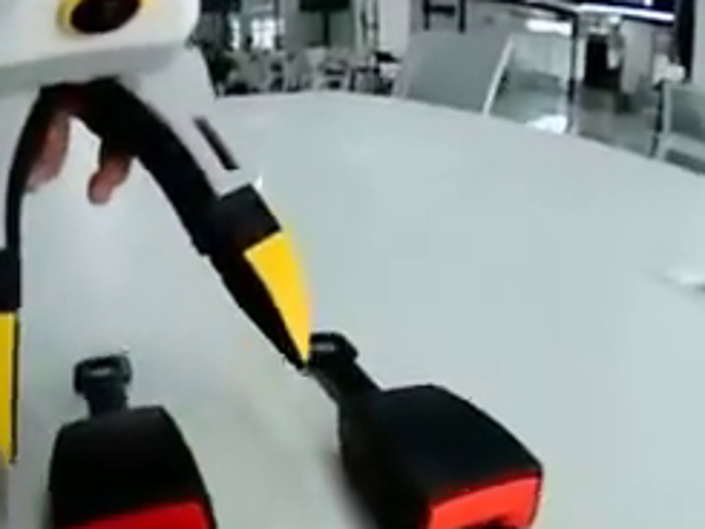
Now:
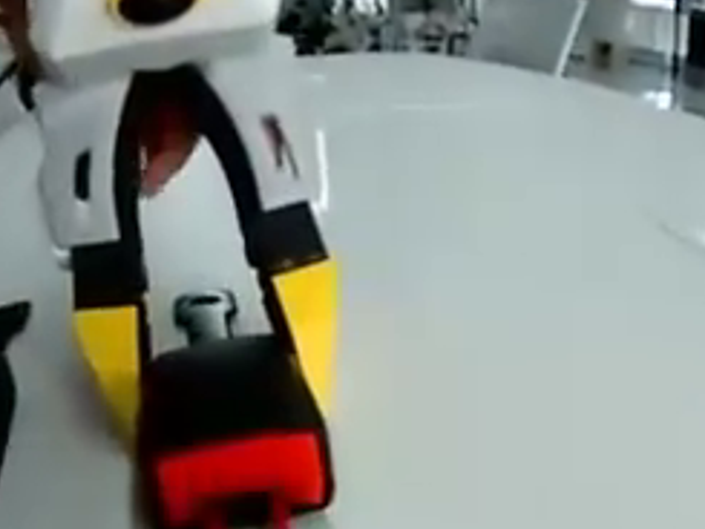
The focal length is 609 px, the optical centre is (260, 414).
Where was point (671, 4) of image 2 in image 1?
[568, 29]
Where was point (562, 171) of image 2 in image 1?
[535, 214]
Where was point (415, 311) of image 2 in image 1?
[486, 352]
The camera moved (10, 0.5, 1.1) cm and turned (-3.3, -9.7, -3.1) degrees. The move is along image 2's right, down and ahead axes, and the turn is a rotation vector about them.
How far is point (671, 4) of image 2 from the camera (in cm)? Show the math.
Match in image 1: (568, 29)
Lens distortion: too large to triangulate
Estimated depth ≈ 372.3 cm
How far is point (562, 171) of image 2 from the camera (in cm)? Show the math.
Match in image 1: (535, 214)
Lens distortion: too large to triangulate
Estimated depth ≈ 44.4 cm
